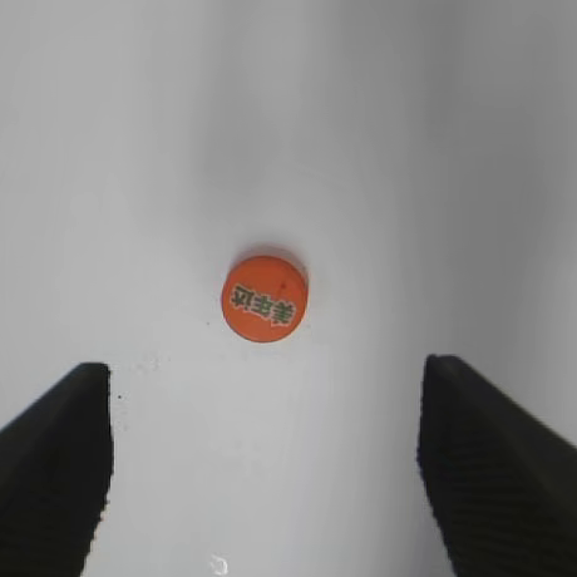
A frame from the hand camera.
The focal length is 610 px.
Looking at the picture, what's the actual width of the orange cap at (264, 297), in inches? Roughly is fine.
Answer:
1 inch
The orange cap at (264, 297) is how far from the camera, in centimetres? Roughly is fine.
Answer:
20 centimetres
